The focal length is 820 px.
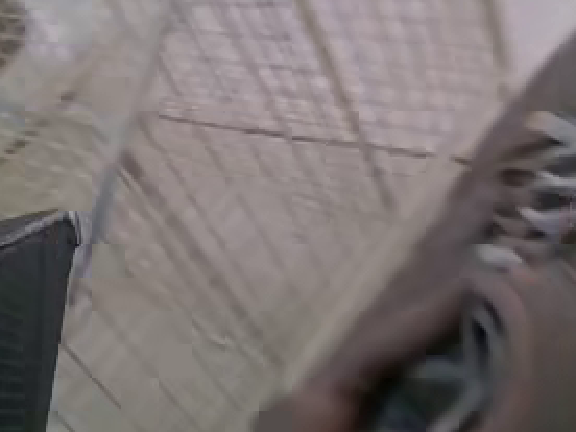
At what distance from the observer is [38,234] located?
0.299ft

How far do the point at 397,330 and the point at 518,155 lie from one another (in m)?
0.077

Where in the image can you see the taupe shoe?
(541, 276)

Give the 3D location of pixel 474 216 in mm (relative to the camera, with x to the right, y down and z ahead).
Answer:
(53, 0, 229)

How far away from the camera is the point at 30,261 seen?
3.44 inches

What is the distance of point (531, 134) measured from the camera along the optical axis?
0.803 ft

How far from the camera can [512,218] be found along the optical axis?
0.718 ft

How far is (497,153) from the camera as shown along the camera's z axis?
250 millimetres

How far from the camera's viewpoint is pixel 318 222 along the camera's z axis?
34.7 centimetres

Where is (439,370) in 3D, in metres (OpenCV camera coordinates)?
(0.034, 0.035, 0.184)

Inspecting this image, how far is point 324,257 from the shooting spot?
33.3cm

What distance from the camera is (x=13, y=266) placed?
8.2 centimetres
